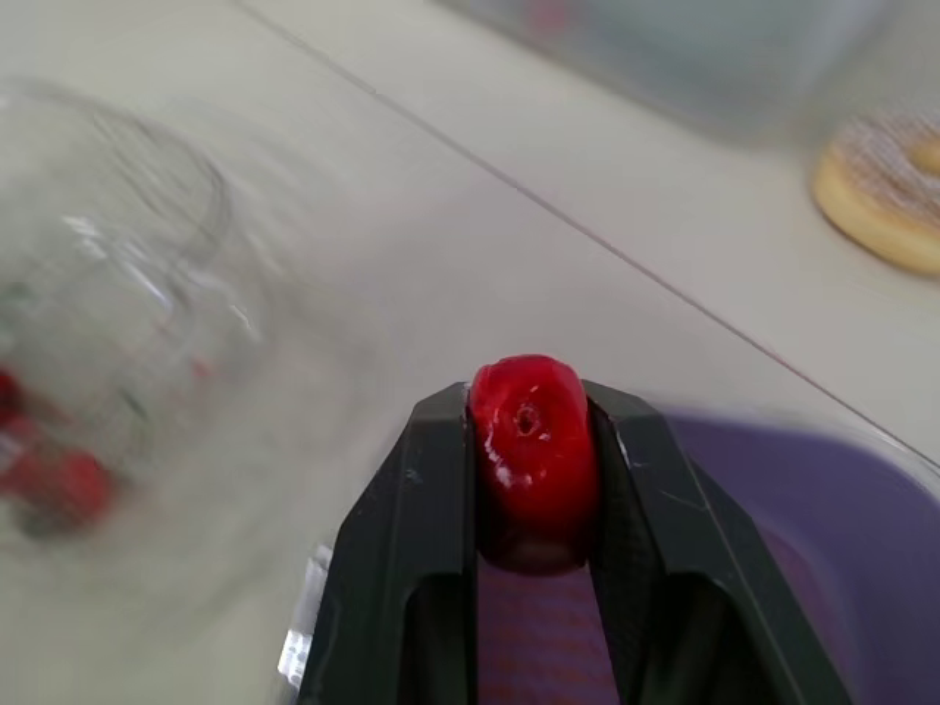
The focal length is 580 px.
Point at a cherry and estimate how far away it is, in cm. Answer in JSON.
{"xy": [532, 450], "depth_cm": 7.3}
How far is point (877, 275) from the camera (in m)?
0.26
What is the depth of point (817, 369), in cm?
23.7
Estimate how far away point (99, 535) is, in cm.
21.0
